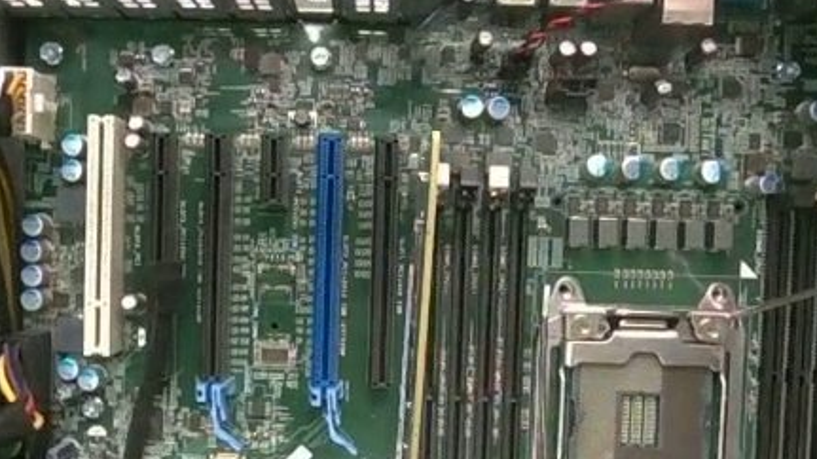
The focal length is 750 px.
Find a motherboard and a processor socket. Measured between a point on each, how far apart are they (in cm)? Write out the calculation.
Motherboard: at (645, 179), depth ~ 27.4 cm
Processor socket: at (641, 384), depth ~ 27.4 cm
Gap across the image ~ 7.5 cm
Depth gap = 27.4 - 27.4 = 0.0 cm
Total distance = sqrt(gap across the image**2 + depth gap**2) = sqrt(7.5**2 + 0.0**2) = 7.5 cm
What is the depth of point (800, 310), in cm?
27.0
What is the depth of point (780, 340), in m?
0.272
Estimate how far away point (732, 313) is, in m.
0.270
